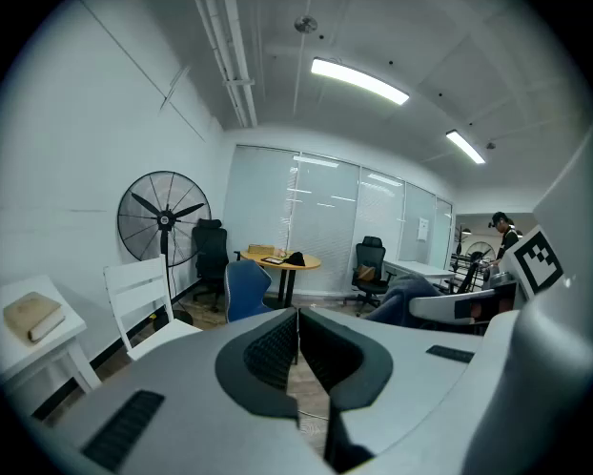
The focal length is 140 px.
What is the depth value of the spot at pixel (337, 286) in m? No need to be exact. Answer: 2.4
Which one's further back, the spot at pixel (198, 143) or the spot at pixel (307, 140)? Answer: spot at pixel (307, 140)
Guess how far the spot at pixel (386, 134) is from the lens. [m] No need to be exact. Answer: 2.3
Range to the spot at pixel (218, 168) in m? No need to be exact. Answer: 2.0
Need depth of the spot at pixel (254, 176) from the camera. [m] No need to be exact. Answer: 2.1
